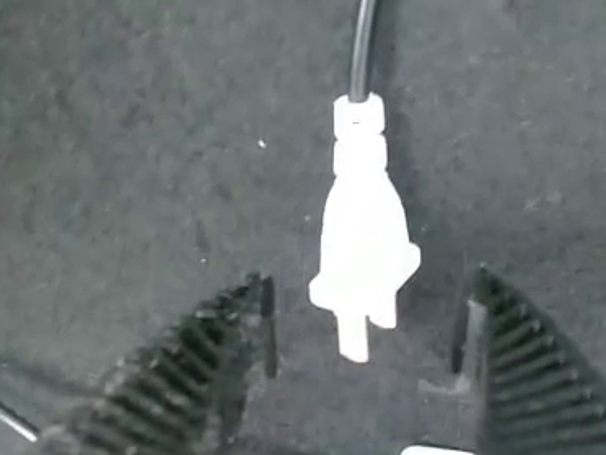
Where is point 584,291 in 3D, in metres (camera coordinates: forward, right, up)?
(0.155, 0.059, -0.013)

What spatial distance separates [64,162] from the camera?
0.151 meters

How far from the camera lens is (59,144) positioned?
0.149m

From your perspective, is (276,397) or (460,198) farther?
(276,397)

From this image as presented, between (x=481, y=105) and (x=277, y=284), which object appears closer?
(x=481, y=105)

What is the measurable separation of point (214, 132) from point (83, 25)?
0.030 metres

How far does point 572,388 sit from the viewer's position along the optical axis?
0.326 feet

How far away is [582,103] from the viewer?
0.133 metres

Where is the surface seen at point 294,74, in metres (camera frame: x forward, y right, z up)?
(0.136, -0.002, 0.028)

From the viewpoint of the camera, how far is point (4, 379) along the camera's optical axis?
0.187 m

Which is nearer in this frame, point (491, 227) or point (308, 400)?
point (491, 227)

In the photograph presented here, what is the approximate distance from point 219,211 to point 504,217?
0.191 ft

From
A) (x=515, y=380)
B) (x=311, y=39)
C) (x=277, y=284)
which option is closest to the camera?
(x=515, y=380)

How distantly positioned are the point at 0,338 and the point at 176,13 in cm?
9.3

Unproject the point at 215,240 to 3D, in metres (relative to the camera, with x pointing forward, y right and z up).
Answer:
(0.158, -0.018, -0.003)

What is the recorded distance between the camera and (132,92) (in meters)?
0.141

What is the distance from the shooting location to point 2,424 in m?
0.196

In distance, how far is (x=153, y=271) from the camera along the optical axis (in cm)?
16.4

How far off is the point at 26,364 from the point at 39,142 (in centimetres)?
6.2

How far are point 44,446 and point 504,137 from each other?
0.307 feet

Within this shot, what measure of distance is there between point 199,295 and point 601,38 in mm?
98

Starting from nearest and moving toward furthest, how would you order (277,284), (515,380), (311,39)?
(515,380) < (311,39) < (277,284)

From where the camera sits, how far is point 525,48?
0.129 m
